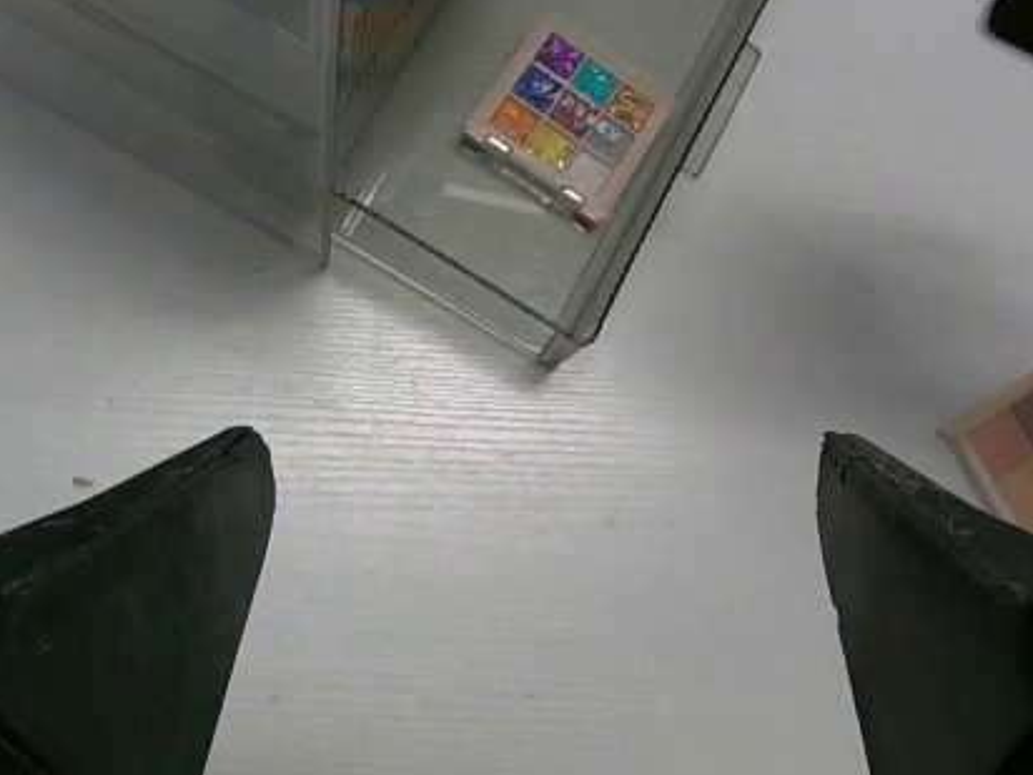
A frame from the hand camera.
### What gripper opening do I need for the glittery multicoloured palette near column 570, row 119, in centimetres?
7.1 centimeters

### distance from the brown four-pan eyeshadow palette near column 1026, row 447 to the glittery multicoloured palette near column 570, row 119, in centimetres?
26.0 centimeters

